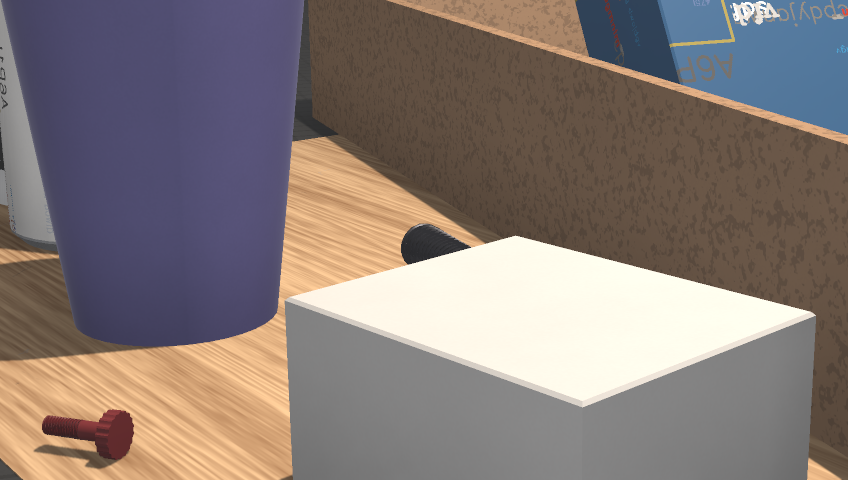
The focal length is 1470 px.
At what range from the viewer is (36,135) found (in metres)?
0.433

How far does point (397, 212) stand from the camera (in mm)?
588

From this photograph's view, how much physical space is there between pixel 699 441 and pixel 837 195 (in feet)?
0.275

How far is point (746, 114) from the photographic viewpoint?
379 mm

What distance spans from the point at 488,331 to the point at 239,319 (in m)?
0.157

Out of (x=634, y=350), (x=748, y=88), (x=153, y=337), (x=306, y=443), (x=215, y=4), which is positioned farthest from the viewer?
(x=748, y=88)

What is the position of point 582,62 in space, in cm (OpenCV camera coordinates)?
(5.0, -5.6, 46.7)

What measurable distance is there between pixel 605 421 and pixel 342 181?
381 millimetres

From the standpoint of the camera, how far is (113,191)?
0.421 meters

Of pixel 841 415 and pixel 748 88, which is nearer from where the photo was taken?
pixel 841 415

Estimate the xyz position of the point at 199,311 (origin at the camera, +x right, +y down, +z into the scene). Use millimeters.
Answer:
(-67, 21, 437)

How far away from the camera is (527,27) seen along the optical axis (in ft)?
2.659

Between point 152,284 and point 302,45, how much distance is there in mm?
646

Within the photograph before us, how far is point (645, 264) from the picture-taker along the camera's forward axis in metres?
0.441

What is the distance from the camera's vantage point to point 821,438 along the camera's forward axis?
0.362 meters

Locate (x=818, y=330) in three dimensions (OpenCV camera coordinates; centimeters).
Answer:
(9.6, 2.2, 35.9)

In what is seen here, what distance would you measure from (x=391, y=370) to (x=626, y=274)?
6.7cm

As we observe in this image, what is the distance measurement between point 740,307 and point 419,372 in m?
0.072

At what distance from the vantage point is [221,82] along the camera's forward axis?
1.360 feet

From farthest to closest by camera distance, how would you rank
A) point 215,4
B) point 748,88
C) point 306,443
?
point 748,88
point 215,4
point 306,443

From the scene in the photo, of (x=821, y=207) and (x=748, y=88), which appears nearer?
(x=821, y=207)

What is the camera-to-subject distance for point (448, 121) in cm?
59.0
